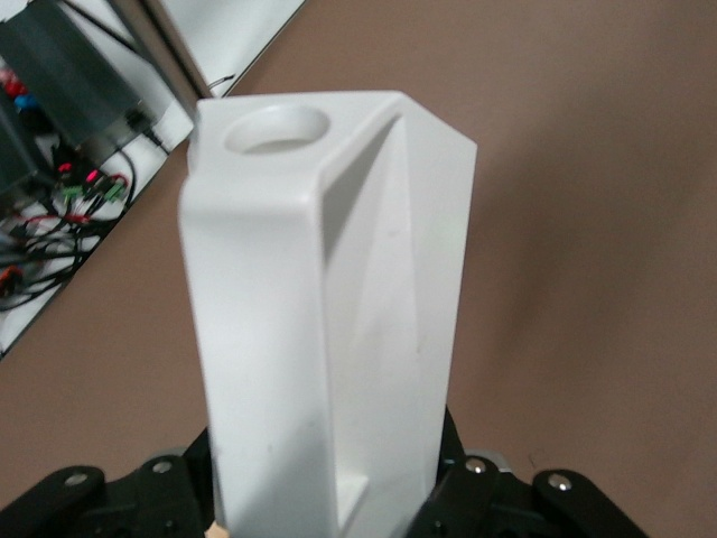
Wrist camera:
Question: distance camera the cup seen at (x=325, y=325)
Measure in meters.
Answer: 0.096 m

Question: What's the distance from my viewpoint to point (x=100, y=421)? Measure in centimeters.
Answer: 59.3 cm

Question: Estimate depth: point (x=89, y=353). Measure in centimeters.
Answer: 60.7 cm

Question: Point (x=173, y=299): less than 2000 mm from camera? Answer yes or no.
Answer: yes

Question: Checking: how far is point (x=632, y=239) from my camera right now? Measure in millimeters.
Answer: 638 mm

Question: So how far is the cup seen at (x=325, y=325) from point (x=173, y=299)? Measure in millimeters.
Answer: 587 mm

